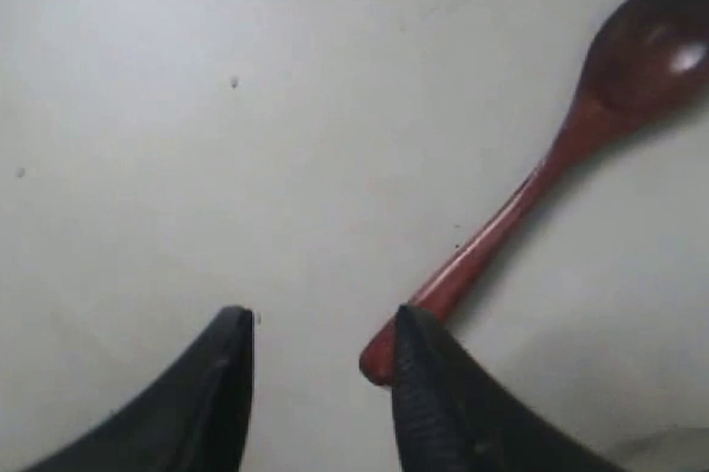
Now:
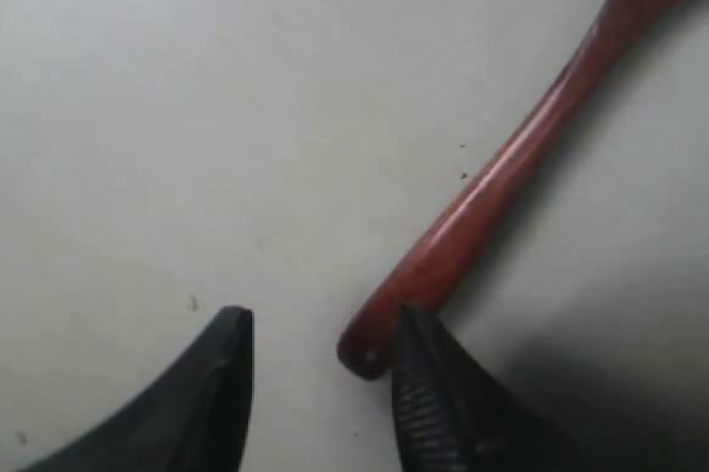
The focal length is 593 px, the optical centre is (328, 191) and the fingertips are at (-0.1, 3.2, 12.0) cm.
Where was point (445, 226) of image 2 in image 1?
[442, 276]
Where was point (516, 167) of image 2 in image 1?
[491, 241]
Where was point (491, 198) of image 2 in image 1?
[473, 260]
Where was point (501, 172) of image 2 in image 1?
[480, 244]
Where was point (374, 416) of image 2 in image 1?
[384, 418]
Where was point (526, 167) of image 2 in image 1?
[497, 242]
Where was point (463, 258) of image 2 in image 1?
[453, 298]
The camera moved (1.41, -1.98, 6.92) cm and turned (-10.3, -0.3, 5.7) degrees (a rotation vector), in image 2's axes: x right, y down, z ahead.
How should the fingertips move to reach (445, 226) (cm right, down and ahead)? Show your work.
In image 1: (442, 276)
Lens distortion: small
With the camera's turn undone = (442, 276) rotated by (10.3, 0.3, -5.7) degrees = (447, 157)
Disparity in y = 157 - 226 = -69 px
Pixels from centre = 157 - 191 = -34 px
Depth = (focal length * move down - pixels from centre * move ahead) / disparity = (593 * (-1.98) - (-34) * 6.92) / (-69) = (-1174.14 - (-235.28)) / (-69) = -938.86 / (-69) = 13.6 cm
Right of the camera = (x - centre x) * depth / focal length = (445 - 328) * 13.6 / 593 = 2.7 cm
Down from the camera = (y - centre y) * depth / focal length = (226 - 191) * 13.6 / 593 = 0.8 cm
From the fingertips = (right, down, depth) - fingertips = (2.7, 0.8, 13.6) - (-0.1, 3.2, 12.0) = (2.8, -2.4, 1.6) cm
Would closing now pinch that exact spot? no
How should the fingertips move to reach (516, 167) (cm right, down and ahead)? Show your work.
In image 1: (491, 241)
Lens distortion: small
With the camera's turn undone = (491, 241) rotated by (10.3, 0.3, -5.7) degrees = (494, 118)
Disparity in y = 118 - 167 = -49 px
Pixels from centre = 118 - 191 = -73 px
Depth = (focal length * move down - pixels from centre * move ahead) / disparity = (593 * (-1.98) - (-73) * 6.92) / (-49) = (-1174.14 - (-505.16)) / (-49) = -668.98 / (-49) = 13.7 cm
Right of the camera = (x - centre x) * depth / focal length = (516 - 328) * 13.7 / 593 = 4.3 cm
Down from the camera = (y - centre y) * depth / focal length = (167 - 191) * 13.7 / 593 = -0.6 cm
From the fingertips = (right, down, depth) - fingertips = (4.3, -0.6, 13.7) - (-0.1, 3.2, 12.0) = (4.4, -3.8, 1.7) cm
Would closing now pinch that exact spot? no
